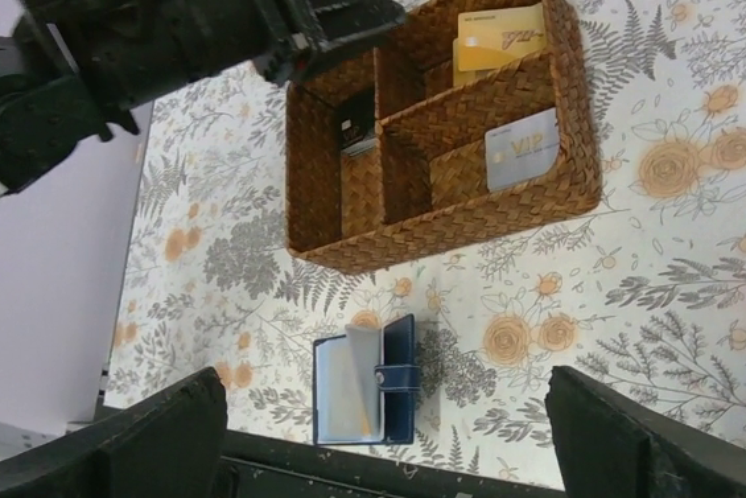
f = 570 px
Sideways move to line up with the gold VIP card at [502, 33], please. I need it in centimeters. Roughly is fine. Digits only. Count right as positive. +9
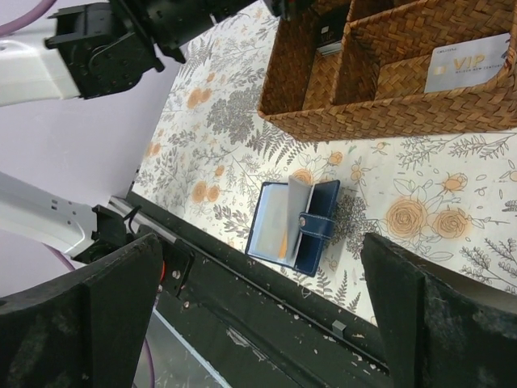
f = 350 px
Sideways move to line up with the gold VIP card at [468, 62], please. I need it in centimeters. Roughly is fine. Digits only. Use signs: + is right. +20
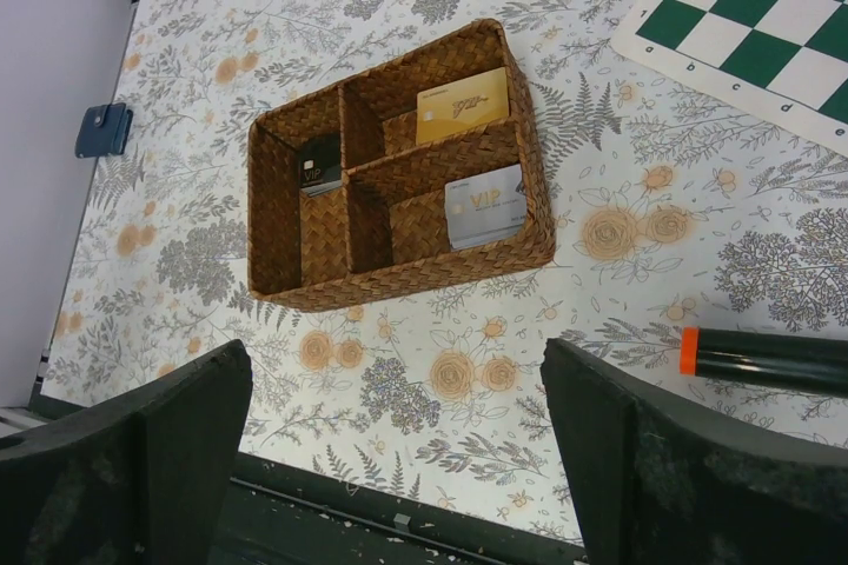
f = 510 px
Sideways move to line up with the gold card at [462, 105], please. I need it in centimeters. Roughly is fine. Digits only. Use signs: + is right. +6
